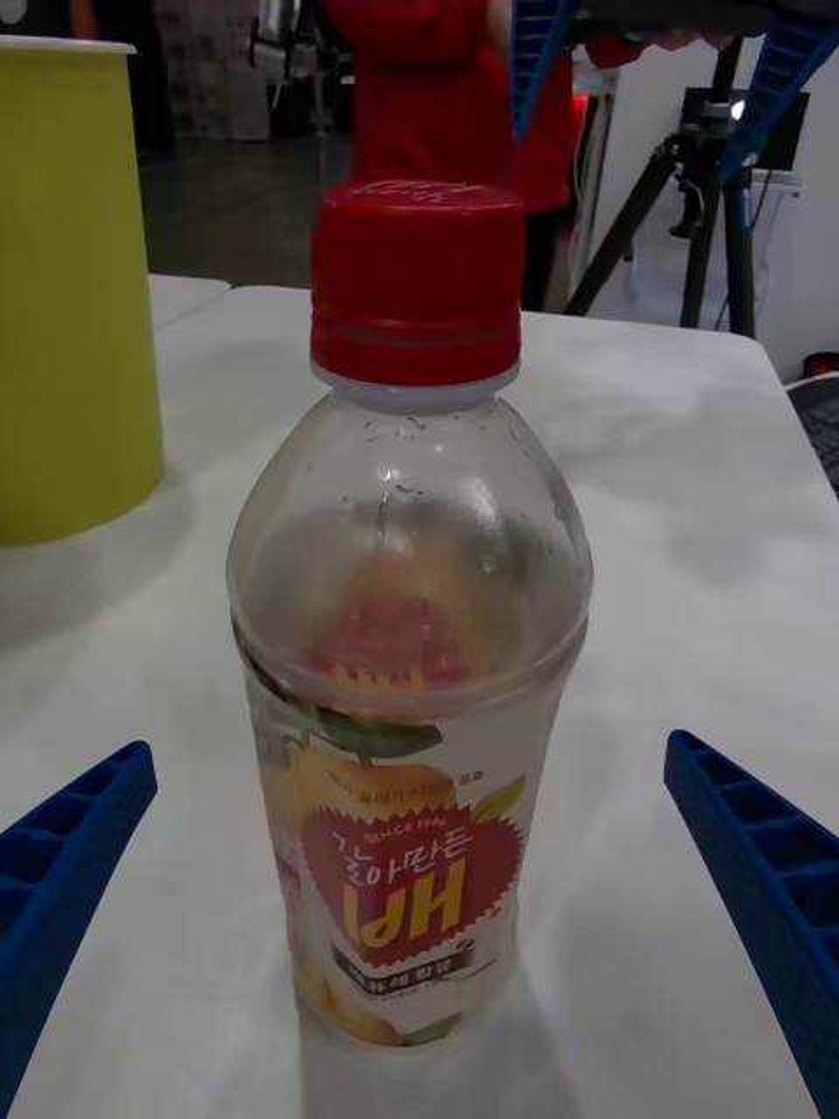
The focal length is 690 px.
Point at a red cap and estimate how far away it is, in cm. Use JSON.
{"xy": [429, 285], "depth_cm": 8.8}
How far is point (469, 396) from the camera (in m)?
0.10
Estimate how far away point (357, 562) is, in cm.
10.3
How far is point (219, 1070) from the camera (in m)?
0.18
